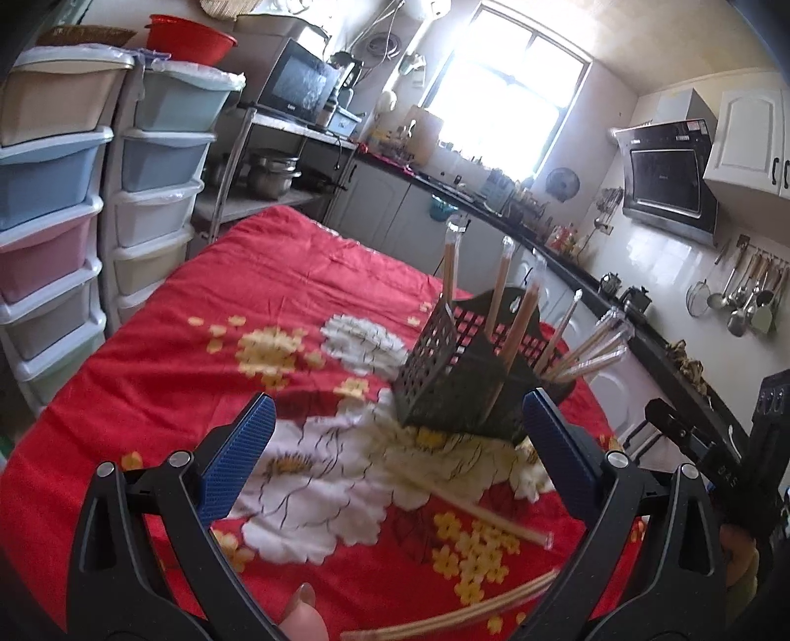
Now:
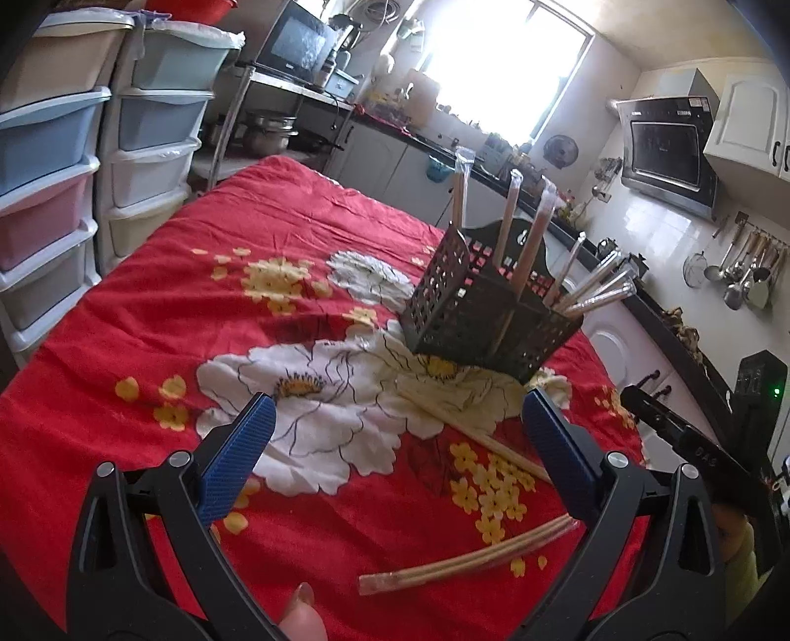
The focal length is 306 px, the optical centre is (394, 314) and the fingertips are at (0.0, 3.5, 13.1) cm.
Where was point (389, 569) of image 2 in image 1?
[369, 627]
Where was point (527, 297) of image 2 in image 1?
[517, 368]
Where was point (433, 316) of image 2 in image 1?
[422, 392]
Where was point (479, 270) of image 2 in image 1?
[465, 349]
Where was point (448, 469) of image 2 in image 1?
[430, 538]
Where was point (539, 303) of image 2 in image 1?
[529, 373]
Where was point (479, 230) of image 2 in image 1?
[470, 300]
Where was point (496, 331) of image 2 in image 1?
[486, 402]
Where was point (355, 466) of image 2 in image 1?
[342, 538]
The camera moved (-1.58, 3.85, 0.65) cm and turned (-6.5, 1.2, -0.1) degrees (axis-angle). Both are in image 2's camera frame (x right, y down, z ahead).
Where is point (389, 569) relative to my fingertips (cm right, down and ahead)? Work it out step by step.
Match in image 1: (369, 627)
Lens distortion: too large to triangulate
Depth by eye ≈ 12.6 cm
Right of the camera ≈ -0.3 cm
Down from the camera ≈ 14.3 cm
From the fingertips = (right, down, depth) − fingertips = (-0.3, 14.3, 12.6) − (0.0, 3.5, 13.1) = (-0.3, 10.8, -0.5) cm
Would closing now pinch that exact spot? no
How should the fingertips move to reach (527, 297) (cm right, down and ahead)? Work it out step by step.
Match in image 1: (517, 368)
Lens distortion: too large to triangulate
Depth by eye ≈ 30.9 cm
Right of the camera ≈ 14.4 cm
Down from the camera ≈ -1.9 cm
From the fingertips = (right, down, depth) − fingertips = (14.4, -1.9, 30.9) − (0.0, 3.5, 13.1) = (14.4, -5.4, 17.8) cm
Would closing now pinch that exact spot? no
